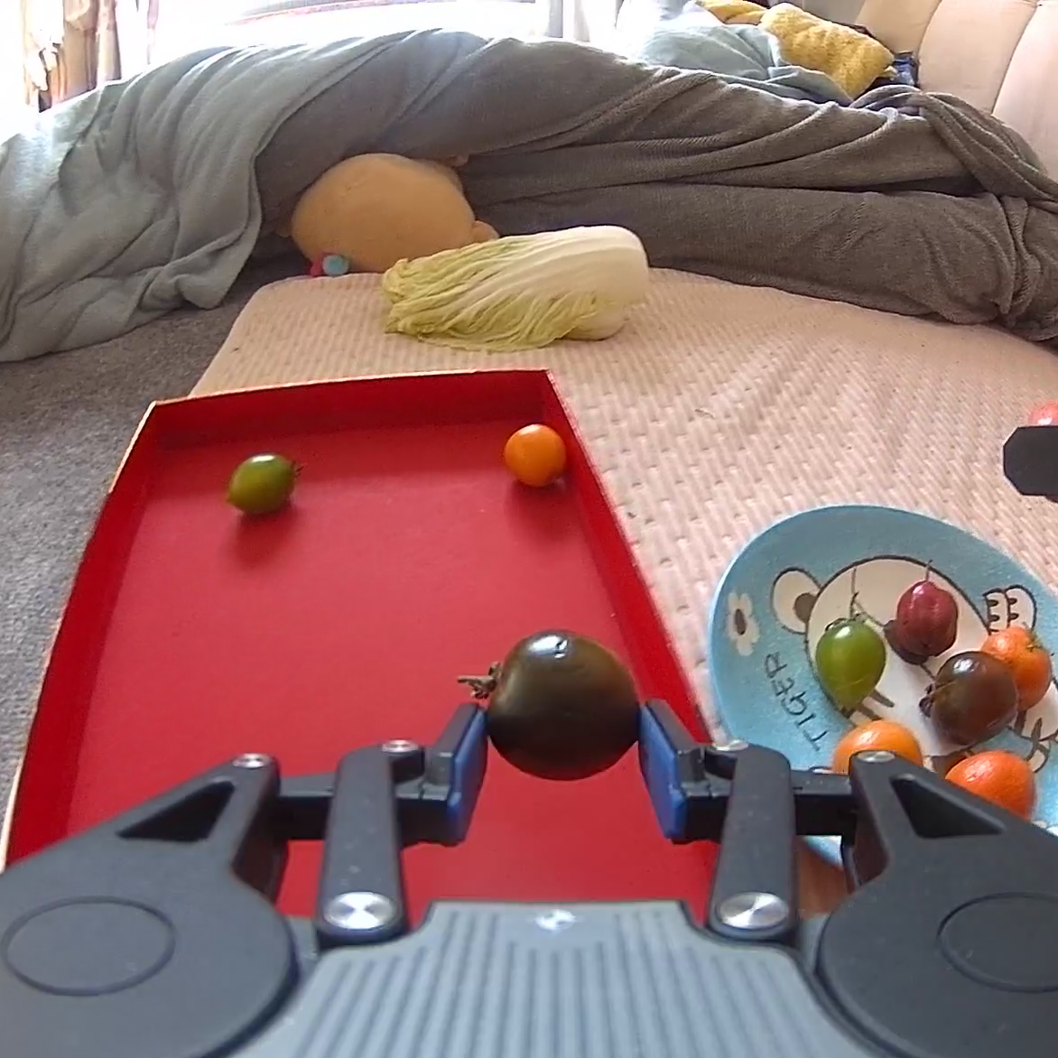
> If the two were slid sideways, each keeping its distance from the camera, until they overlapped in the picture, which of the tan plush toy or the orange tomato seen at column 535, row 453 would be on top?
the orange tomato
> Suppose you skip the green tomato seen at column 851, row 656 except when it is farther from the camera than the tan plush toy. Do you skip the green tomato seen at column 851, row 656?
yes
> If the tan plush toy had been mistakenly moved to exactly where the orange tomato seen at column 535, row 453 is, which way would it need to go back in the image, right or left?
left
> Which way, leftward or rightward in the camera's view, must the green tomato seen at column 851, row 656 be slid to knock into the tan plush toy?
leftward
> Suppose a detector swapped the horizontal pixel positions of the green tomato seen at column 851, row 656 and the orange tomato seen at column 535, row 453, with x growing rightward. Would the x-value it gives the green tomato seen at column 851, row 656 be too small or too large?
too small
